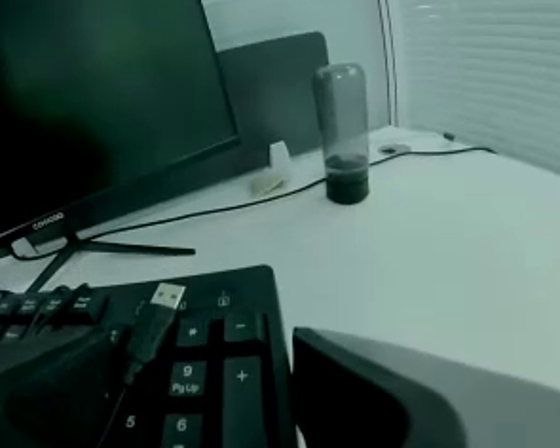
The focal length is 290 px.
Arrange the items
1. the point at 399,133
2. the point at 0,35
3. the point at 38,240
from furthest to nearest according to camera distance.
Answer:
the point at 399,133 → the point at 38,240 → the point at 0,35

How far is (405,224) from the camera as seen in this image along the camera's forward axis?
400 millimetres

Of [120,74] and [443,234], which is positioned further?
[443,234]

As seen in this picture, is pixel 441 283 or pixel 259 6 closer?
pixel 441 283

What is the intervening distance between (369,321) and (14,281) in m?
0.532

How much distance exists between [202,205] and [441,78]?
1.980ft

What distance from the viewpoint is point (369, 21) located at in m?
0.607

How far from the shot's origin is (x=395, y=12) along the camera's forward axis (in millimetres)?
601

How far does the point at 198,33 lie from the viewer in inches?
13.40

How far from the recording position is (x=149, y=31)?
29.7cm

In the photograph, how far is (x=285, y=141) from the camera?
583 mm

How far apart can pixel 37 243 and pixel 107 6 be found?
447 mm

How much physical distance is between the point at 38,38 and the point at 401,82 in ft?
2.569

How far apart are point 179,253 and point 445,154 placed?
525 millimetres

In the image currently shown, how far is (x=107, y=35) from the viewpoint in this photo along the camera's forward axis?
265 millimetres

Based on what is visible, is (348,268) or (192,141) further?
(192,141)

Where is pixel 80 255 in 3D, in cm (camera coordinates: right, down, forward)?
(-32.5, 6.2, 40.3)

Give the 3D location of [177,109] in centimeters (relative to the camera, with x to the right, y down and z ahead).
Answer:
(-13.8, -16.1, 36.1)

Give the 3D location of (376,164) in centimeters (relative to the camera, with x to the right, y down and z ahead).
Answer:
(18.7, -11.0, 55.4)

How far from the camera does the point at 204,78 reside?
14.59 inches

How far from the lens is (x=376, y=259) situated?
35.5cm

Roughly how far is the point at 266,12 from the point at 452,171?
0.456 metres

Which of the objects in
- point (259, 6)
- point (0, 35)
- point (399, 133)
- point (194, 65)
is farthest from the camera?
point (399, 133)
